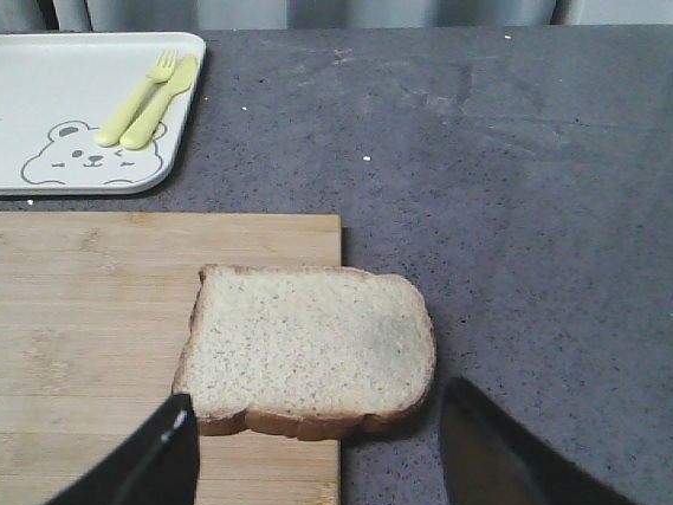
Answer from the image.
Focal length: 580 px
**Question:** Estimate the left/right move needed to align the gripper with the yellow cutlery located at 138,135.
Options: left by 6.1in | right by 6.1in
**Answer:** left by 6.1in

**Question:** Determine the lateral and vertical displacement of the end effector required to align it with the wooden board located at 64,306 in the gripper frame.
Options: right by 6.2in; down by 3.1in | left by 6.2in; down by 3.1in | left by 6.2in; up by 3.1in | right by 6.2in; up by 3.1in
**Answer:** left by 6.2in; down by 3.1in

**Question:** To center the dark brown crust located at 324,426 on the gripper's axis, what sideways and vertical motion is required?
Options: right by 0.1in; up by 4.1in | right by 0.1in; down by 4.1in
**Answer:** right by 0.1in; down by 4.1in

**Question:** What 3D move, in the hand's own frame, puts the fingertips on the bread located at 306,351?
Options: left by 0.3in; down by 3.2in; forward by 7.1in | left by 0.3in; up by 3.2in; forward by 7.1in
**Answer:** left by 0.3in; down by 3.2in; forward by 7.1in

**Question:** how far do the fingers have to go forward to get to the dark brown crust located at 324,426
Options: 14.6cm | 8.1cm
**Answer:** 14.6cm

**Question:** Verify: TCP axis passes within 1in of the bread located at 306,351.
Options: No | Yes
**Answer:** No

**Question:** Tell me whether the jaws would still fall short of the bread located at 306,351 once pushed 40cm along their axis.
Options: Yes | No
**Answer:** No

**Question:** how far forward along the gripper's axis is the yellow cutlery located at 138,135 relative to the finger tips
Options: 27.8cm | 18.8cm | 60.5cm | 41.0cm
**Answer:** 41.0cm

